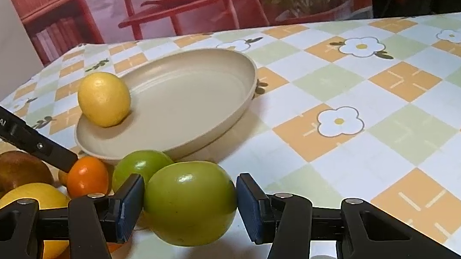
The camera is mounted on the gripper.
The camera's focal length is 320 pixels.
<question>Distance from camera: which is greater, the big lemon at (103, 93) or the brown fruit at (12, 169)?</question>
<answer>The big lemon.</answer>
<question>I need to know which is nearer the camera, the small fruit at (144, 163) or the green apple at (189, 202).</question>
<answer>The green apple.</answer>
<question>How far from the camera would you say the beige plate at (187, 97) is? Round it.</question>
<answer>Around 35 centimetres.</answer>
